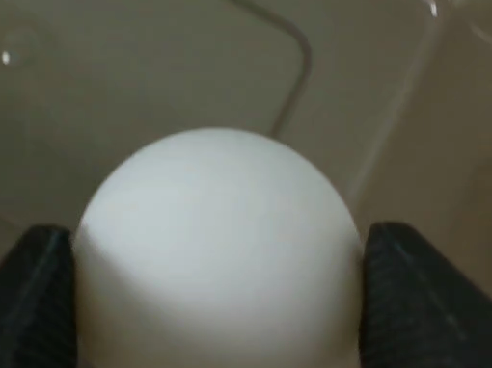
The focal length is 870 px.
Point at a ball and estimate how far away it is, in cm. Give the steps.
Location: (218, 245)
Edge pixels: (76, 262), (360, 262)
Span in pixels = 360 - 76 = 284 px
Actual span ≈ 3.7 cm
Distance = focal length * actual span / span in pixels = 870 * 3.7 / 284 = 11.3 cm
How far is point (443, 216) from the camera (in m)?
0.239
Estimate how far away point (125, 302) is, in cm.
10.8
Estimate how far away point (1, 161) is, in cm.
27.9
